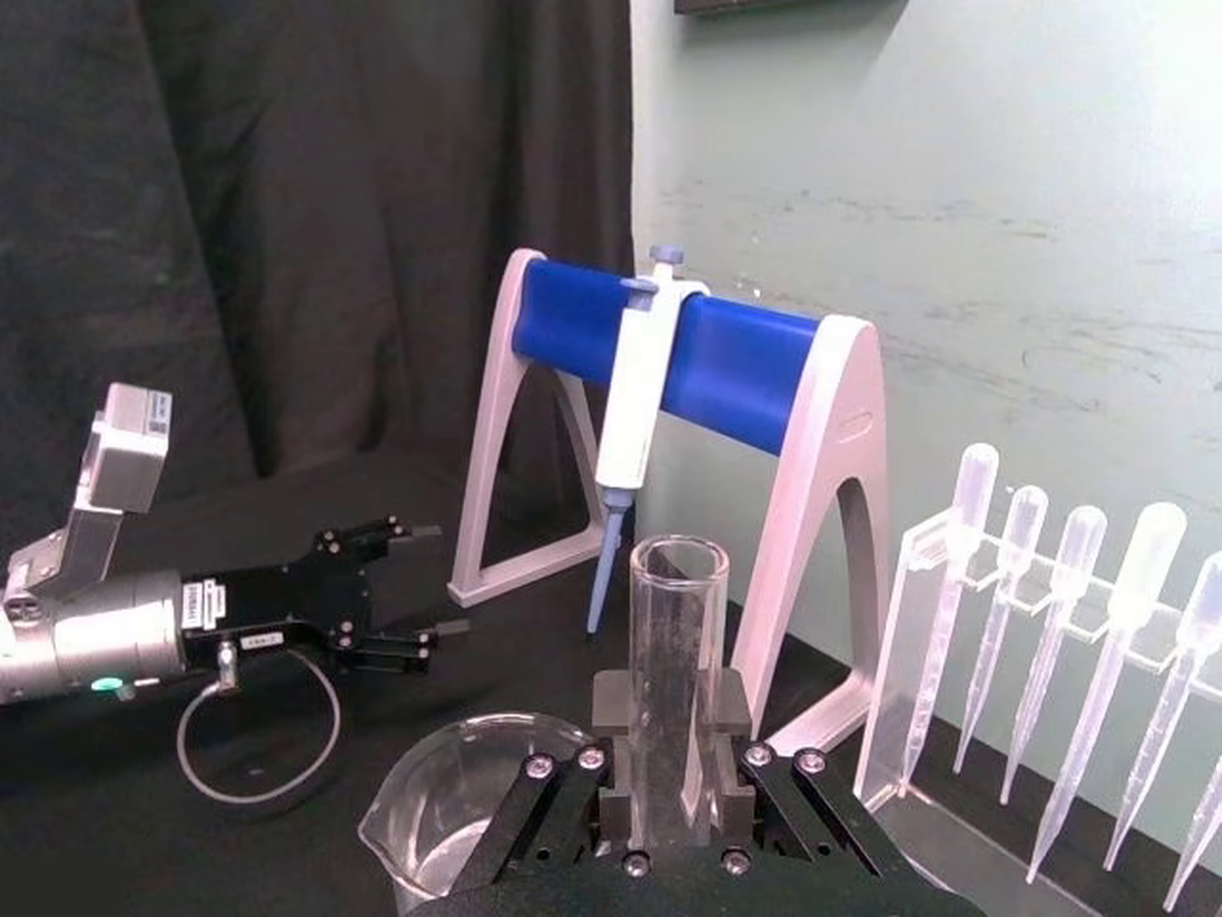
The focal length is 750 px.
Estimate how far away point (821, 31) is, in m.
0.72
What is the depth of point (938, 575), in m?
0.35
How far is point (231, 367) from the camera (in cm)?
75.3
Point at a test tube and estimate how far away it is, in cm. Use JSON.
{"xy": [676, 639], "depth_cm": 14.0}
